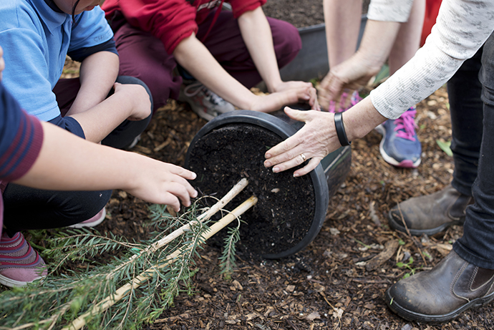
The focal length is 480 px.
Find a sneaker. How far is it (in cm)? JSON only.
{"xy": [401, 141], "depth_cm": 136.1}
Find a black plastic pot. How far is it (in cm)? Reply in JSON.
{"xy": [317, 176], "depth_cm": 88.8}
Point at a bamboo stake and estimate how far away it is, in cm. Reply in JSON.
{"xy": [194, 222], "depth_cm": 84.1}
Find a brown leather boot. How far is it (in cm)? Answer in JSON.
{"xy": [430, 212], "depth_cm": 113.0}
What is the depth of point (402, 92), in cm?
82.7
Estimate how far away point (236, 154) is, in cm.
95.2
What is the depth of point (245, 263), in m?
1.005
